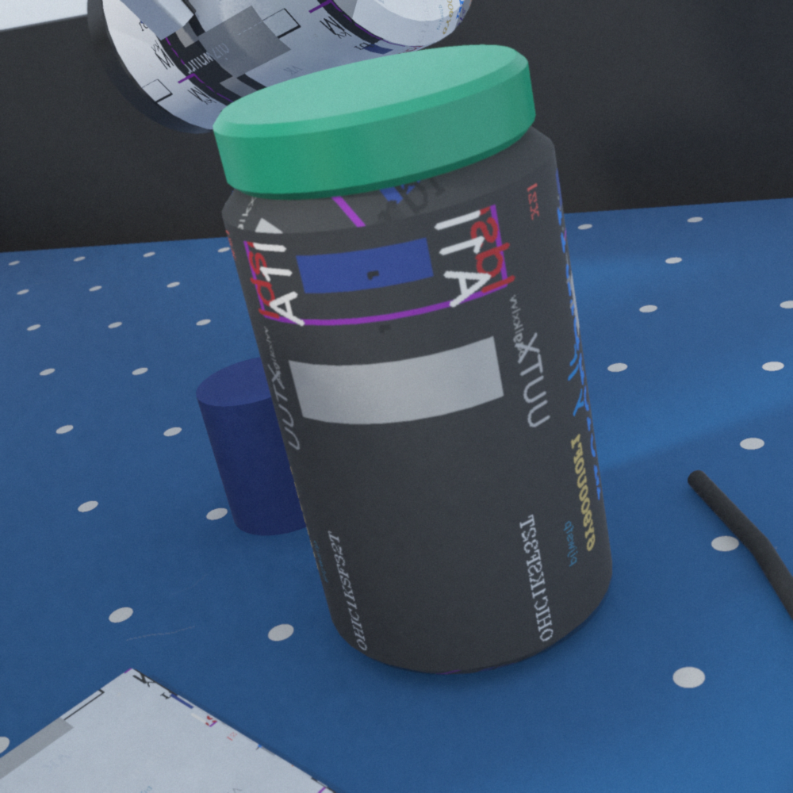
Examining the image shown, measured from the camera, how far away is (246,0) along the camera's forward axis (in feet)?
1.18

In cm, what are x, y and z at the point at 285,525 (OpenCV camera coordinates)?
(-3.3, 3.8, 33.4)

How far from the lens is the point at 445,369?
222mm

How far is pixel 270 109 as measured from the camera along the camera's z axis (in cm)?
22.6

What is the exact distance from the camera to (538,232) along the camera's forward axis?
8.85 inches

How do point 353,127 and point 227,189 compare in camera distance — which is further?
point 227,189

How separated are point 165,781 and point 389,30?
234 millimetres

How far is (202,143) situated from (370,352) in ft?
1.57

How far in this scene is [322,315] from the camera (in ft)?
0.72

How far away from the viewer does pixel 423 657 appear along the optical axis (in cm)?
25.4

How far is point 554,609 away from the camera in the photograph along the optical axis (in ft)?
0.83

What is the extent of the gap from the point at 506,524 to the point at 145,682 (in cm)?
9.4

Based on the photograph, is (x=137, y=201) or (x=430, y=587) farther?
(x=137, y=201)

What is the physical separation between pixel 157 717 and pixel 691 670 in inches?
4.68

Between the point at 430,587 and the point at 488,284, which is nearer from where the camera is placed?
the point at 488,284

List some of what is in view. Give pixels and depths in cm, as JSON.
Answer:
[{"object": "jar", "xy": [423, 351], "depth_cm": 22.0}]

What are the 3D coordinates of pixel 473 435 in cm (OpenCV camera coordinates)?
(1.6, 0.8, 22.9)

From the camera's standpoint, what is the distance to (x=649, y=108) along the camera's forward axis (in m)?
0.55
